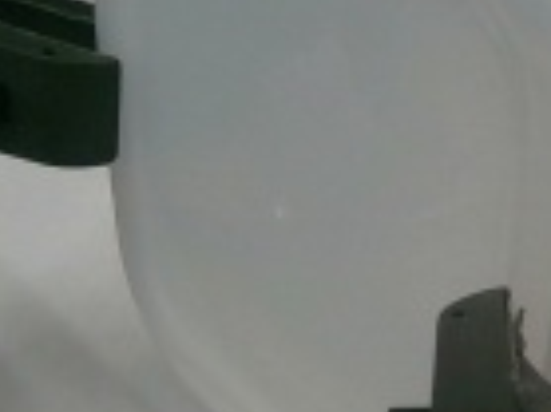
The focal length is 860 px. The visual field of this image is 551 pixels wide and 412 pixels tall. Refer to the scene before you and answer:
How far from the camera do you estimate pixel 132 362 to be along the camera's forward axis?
0.962ft

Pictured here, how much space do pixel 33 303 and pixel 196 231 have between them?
164mm

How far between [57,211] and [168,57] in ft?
0.667

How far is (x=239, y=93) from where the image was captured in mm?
168

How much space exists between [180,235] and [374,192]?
2.55 inches

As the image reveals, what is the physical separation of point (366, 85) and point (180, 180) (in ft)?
0.217

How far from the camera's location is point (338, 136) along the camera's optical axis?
5.70 inches

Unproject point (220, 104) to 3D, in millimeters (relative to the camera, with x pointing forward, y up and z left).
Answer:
(174, 19, 9)

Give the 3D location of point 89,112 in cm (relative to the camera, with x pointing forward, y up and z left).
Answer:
(18.9, 1.8, 3.5)

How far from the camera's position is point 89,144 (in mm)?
192

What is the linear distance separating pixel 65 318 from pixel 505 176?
244 millimetres

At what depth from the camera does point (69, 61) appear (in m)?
0.182

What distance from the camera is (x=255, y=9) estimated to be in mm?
153

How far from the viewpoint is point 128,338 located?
0.302 metres

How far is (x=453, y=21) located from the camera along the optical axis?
0.107m

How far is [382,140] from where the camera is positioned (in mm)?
133

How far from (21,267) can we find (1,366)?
4.7 cm

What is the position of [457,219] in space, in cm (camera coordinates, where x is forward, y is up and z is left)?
(11.8, -0.2, -2.5)
